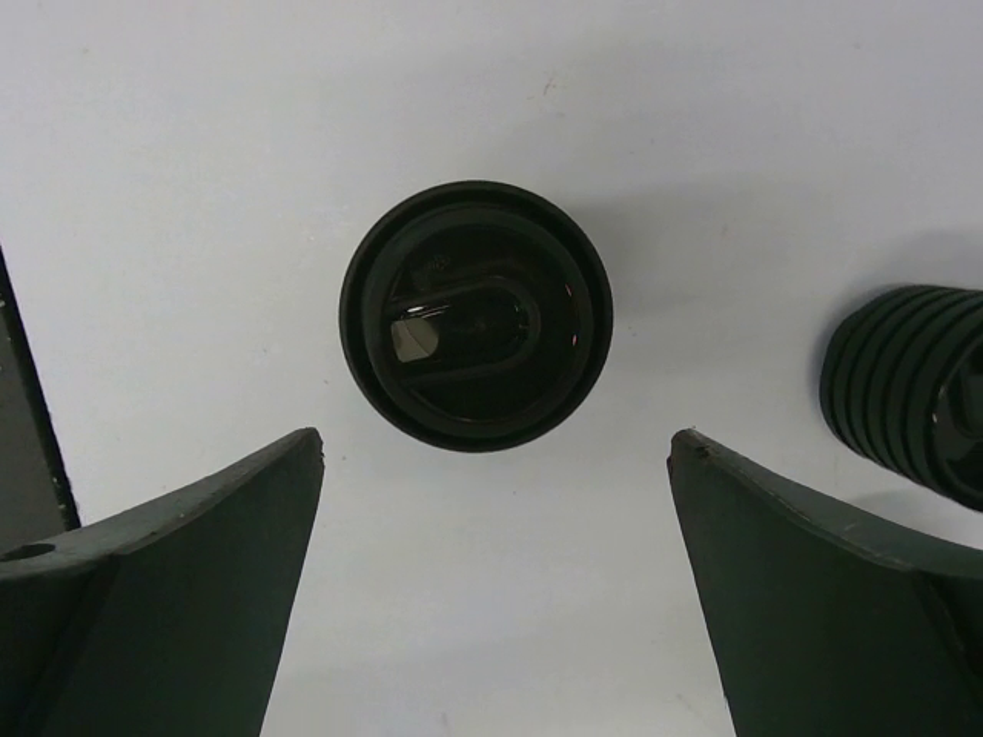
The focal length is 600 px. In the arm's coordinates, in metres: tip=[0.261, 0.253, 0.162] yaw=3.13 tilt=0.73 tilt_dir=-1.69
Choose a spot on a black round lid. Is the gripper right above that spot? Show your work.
Black round lid: at (476, 292)
Spot straight below the gripper: (482, 401)
Error right in the picture ≈ -0.001 m
Error up in the picture ≈ 0.035 m
Picture right, in the arm's axes = (cos(yaw), sin(yaw)) = (cos(3.13), sin(3.13)) = (-1.000, 0.012)
Picture up, in the arm's axes = (-sin(yaw), cos(yaw)) = (-0.012, -1.000)
Move = error right × picture right + error up × picture up = -0.001 × (-1.000, 0.012) + 0.035 × (-0.012, -1.000) = (0.001, -0.035) m
Goal = tip + move = (0.261, 0.253) + (0.001, -0.035) = (0.262, 0.218) m
Length of the move = √(0.001² + (-0.035)²) = 0.035 m
Lined up (within 0.02 m)? 0.035 ≥ 0.02, so no
